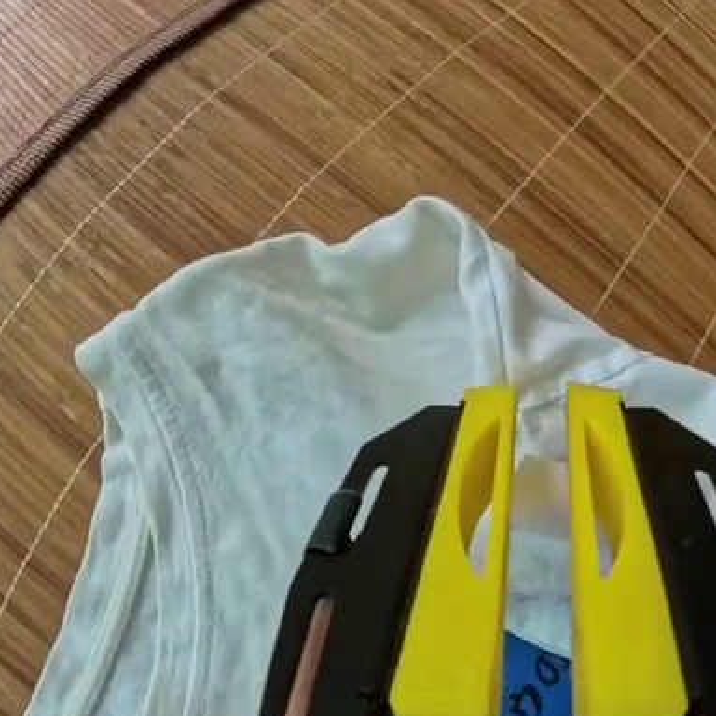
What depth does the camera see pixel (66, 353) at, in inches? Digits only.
8.9
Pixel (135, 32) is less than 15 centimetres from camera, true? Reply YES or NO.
NO.
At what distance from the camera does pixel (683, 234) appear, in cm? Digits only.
26.4
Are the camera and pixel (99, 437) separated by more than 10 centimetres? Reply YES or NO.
YES.
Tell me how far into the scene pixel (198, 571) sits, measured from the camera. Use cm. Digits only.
20.9
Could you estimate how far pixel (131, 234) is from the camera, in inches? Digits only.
9.4
